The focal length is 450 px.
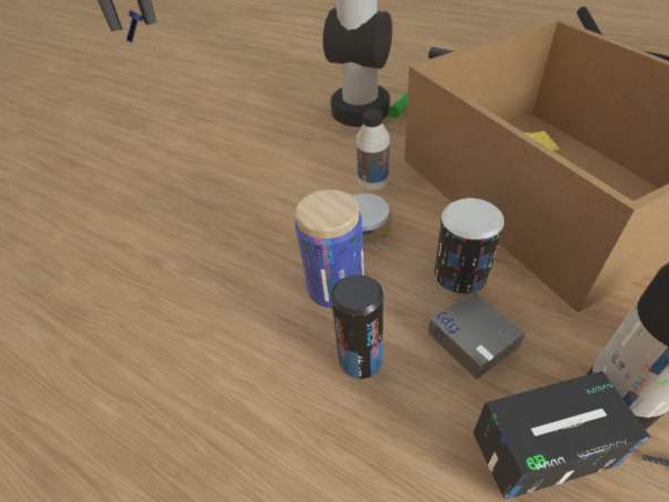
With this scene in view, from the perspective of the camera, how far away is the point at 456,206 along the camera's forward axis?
1.860ft

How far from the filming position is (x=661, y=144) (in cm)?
69.7

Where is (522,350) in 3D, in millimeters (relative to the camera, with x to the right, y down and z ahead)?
(228, 122, 539)

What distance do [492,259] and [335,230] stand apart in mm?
213

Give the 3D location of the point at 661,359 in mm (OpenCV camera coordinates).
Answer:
(277, 92, 375)

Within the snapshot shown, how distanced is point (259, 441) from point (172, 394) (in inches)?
5.06

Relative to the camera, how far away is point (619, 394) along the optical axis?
416mm

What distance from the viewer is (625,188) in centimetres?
72.9

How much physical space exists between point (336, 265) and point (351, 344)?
0.349 ft

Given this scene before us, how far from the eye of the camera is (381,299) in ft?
1.461

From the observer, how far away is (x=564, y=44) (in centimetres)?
78.9

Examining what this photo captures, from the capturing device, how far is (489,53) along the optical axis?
0.758m

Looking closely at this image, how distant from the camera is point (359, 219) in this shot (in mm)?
538

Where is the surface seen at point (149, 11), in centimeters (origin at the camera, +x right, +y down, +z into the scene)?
(-16.0, -20.6, 40.6)

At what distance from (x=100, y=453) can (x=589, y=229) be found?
1.973ft

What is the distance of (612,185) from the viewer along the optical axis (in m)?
0.735

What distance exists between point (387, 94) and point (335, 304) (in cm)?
62.1
